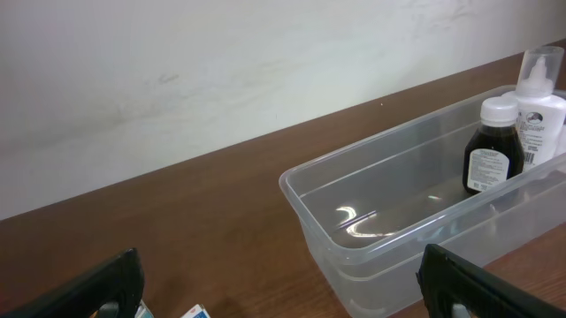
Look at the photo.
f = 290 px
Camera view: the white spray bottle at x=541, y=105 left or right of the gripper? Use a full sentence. The side of the gripper that the white spray bottle at x=541, y=105 is on is the right.
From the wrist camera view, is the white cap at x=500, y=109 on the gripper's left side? no
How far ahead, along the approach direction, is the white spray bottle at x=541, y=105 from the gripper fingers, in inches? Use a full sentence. The along-axis distance from the fingertips to the white spray bottle at x=541, y=105 works out to 8.8 in.
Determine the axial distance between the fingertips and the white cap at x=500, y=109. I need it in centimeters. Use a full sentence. In the gripper's forward direction, the gap from the tips to the white cap at x=500, y=109 measures 20.1 cm.
